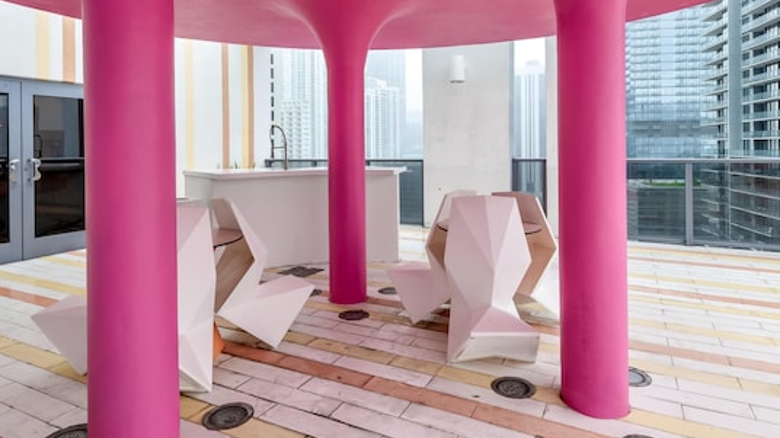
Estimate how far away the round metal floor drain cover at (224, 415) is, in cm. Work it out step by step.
Edges: (201, 422), (254, 410)
Real size: about 26.5 cm
Size in pixels = sqrt((254 - 201)^2 + (422 - 410)^2) = 54 px
Focal length: about 470 px
Depth = focal length * real size / size in pixels = 470 * 26.5 / 54 = 230.6 cm
